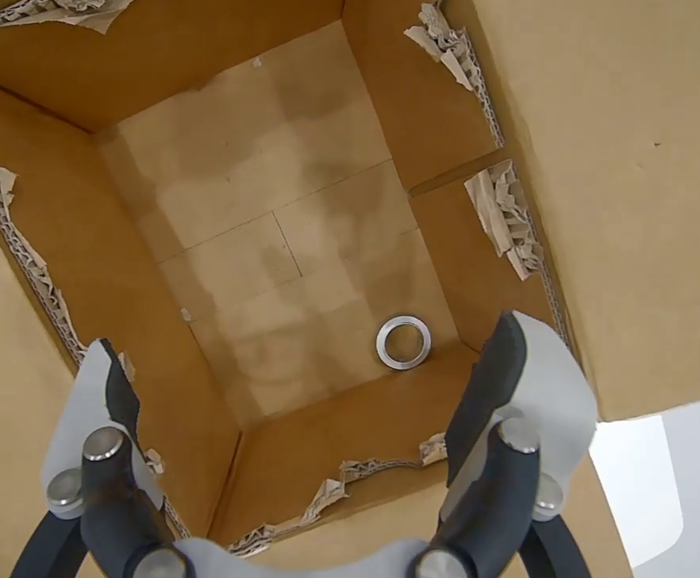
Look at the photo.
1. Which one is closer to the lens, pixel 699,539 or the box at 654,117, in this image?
the box at 654,117
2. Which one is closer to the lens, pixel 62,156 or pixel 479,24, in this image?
pixel 479,24
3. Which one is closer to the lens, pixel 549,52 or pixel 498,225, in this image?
pixel 549,52
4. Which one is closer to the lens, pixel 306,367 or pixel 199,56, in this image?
pixel 199,56
